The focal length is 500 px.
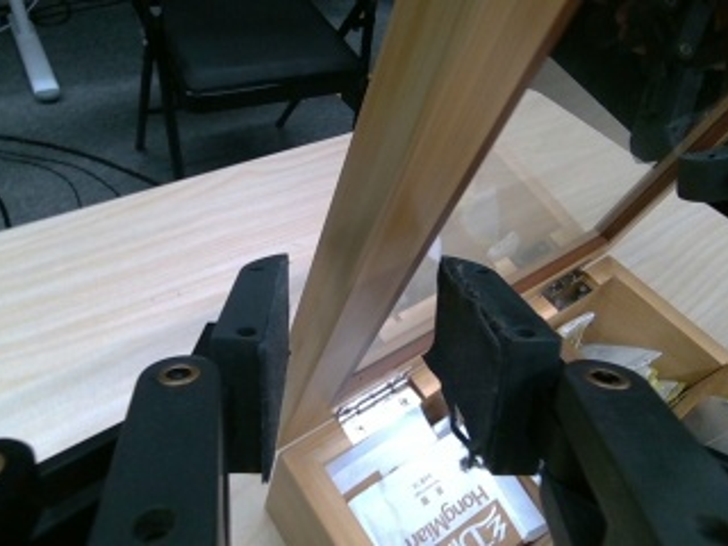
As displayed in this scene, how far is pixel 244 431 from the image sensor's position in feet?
0.257

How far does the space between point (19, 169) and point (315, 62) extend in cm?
82.4

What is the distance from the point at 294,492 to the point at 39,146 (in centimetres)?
141.9

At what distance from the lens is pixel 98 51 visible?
159.1cm

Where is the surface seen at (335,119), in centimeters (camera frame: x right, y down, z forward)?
(-9.6, -50.0, 160.5)

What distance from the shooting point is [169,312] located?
0.297 m

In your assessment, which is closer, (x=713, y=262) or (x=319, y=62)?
(x=713, y=262)

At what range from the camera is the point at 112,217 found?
13.21 inches

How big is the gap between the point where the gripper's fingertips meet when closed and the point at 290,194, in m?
0.291

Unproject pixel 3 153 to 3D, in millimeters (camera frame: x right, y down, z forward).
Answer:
(-938, -312, 1203)

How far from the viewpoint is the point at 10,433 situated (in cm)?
23.1

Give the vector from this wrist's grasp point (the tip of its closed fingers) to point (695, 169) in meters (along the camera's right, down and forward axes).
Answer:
(0.142, -0.052, 0.110)

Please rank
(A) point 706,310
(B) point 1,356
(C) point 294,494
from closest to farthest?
(C) point 294,494
(B) point 1,356
(A) point 706,310

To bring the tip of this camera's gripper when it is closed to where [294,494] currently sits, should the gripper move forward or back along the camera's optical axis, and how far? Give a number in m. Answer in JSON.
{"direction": "forward", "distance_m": 0.075}

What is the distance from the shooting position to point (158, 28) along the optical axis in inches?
31.91

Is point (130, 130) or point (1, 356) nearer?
point (1, 356)

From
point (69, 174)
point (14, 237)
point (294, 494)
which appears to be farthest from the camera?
point (69, 174)

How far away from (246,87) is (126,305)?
0.718 metres

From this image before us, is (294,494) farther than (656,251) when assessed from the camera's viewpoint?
No

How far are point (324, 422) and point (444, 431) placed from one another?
52mm

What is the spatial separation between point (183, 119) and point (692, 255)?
4.473ft

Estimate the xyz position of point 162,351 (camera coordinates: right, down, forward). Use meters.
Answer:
(-0.117, 0.046, 0.278)

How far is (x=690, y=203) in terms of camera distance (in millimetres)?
497

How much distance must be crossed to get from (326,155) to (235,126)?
115.5 cm

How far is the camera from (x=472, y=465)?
201mm

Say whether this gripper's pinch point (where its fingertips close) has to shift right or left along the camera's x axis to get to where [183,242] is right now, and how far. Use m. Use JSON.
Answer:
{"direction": "left", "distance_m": 0.126}

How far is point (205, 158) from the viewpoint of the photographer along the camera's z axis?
53.25 inches
